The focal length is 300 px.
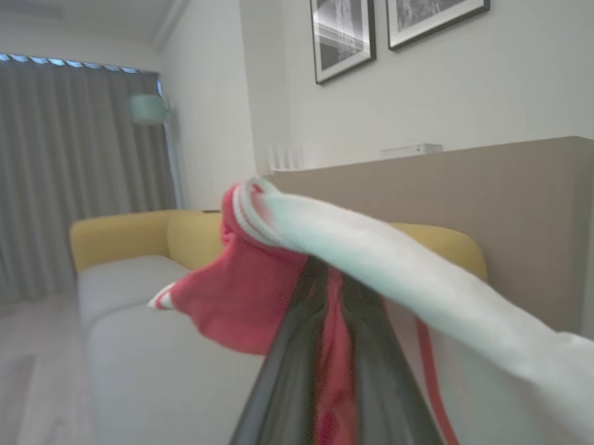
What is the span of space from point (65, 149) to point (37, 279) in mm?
1170

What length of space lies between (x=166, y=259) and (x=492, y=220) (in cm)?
209.0

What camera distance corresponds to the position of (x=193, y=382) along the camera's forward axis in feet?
2.353

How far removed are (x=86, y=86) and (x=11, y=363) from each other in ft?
8.069

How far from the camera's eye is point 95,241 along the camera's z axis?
235.1 cm

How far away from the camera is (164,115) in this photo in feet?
9.439

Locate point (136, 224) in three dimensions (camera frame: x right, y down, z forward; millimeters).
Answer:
(-1221, 19, 2452)

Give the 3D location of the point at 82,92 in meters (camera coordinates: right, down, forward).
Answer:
(-1.959, -1.196, 2.982)

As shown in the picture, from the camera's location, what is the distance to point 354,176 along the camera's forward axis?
1194 millimetres

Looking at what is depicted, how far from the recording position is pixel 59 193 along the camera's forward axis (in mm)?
2897

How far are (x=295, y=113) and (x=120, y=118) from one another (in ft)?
6.982

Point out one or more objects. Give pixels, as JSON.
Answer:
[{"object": "garment", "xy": [245, 296]}]

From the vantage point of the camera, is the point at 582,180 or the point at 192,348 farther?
the point at 192,348

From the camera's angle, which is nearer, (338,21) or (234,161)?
(338,21)

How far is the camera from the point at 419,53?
118.8 centimetres

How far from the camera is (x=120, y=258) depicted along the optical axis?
95.10 inches

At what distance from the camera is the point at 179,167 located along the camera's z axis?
3153 mm

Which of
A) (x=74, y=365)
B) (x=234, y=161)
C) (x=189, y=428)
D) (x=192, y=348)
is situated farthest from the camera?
(x=234, y=161)
